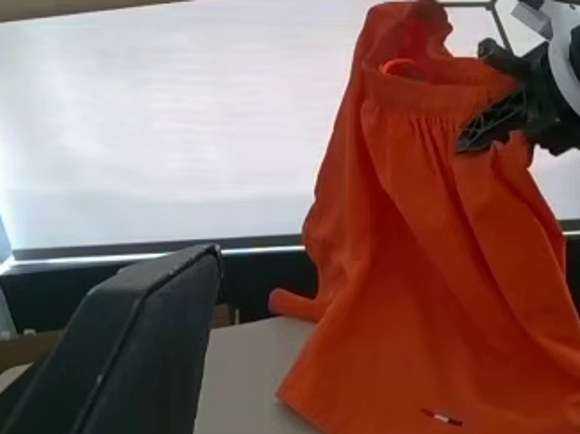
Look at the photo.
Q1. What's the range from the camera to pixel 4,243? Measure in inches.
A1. 66.6 in

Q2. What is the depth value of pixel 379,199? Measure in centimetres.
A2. 57.5 cm

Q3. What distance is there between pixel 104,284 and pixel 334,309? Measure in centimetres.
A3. 47.3 cm

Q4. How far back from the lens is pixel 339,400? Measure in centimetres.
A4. 52.4 cm

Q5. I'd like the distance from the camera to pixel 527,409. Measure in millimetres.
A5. 480 mm

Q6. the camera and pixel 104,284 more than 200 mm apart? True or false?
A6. false

